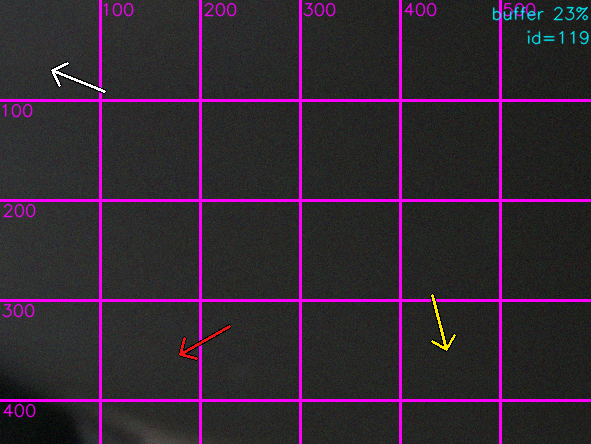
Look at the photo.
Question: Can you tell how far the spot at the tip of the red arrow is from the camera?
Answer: 2.5 inches

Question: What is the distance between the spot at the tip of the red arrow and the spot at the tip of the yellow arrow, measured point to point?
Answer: 0.7 inches

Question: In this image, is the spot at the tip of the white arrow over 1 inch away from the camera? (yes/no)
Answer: yes

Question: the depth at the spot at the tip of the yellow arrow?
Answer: 2.1 inches

